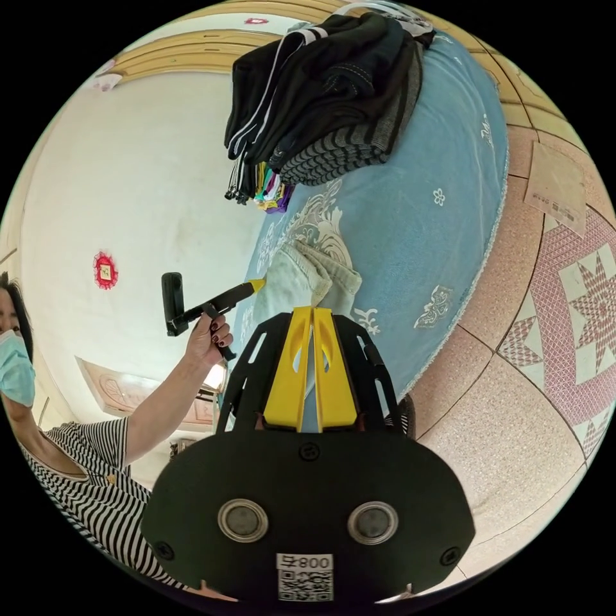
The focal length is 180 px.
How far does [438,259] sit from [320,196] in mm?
288

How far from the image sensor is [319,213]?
0.321m

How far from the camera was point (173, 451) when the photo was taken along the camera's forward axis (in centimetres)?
144.5

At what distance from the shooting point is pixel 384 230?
8.45 inches

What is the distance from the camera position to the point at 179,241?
81.9 centimetres

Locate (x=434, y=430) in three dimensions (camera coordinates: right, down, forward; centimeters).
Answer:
(51.2, 47.3, 54.1)

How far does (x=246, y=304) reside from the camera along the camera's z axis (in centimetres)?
86.9

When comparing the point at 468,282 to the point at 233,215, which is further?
the point at 233,215

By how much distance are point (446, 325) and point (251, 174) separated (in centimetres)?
76.0

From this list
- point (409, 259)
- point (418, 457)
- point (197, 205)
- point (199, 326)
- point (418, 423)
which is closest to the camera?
point (418, 457)

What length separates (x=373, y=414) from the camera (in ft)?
0.198

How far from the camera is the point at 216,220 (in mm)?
861

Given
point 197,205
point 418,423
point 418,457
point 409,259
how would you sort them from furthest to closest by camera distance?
point 197,205, point 418,423, point 409,259, point 418,457

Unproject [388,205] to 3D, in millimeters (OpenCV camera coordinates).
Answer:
(106, -147, 203)

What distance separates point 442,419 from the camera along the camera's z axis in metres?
0.524

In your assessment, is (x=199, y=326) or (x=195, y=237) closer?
(x=199, y=326)

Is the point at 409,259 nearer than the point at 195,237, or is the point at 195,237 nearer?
the point at 409,259

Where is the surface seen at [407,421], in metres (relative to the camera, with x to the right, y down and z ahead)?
(0.415, 0.448, 0.615)

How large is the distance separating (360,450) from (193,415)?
98.57 inches

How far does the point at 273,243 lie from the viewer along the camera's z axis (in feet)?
2.252

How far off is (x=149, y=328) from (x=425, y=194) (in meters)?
1.496

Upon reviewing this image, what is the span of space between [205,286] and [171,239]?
35.6cm

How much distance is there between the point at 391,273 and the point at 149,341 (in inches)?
59.02
